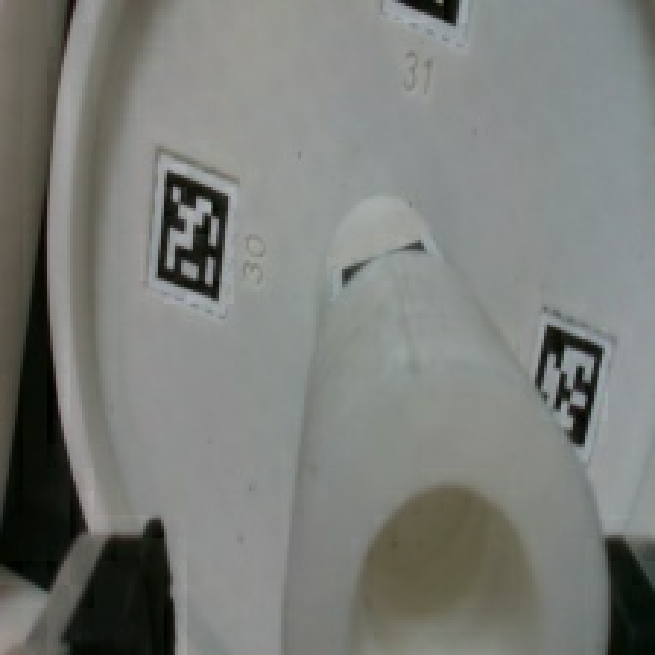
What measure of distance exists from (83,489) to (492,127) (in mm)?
148

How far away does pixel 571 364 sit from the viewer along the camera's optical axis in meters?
0.154

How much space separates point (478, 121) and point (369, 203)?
0.036 meters

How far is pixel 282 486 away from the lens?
161 mm

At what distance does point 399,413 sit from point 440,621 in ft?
0.097

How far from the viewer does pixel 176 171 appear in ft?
0.484

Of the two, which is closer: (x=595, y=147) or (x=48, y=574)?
(x=595, y=147)

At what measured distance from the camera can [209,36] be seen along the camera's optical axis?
0.142m

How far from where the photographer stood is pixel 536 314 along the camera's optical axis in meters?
0.152

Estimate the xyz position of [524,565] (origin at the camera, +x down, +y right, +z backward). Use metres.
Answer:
(0.018, 0.026, -0.062)

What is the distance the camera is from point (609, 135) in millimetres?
144

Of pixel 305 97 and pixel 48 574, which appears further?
pixel 48 574

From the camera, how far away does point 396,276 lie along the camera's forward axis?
83 mm

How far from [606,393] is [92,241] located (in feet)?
0.562

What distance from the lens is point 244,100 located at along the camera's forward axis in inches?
5.70

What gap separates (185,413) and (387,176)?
0.081 meters

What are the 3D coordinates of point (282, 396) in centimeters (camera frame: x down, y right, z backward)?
(1.4, -1.7, -15.7)

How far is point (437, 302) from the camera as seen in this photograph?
0.237 ft

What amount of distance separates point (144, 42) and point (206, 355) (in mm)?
58

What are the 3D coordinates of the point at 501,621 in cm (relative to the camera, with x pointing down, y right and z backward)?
(2.5, 2.5, -6.9)
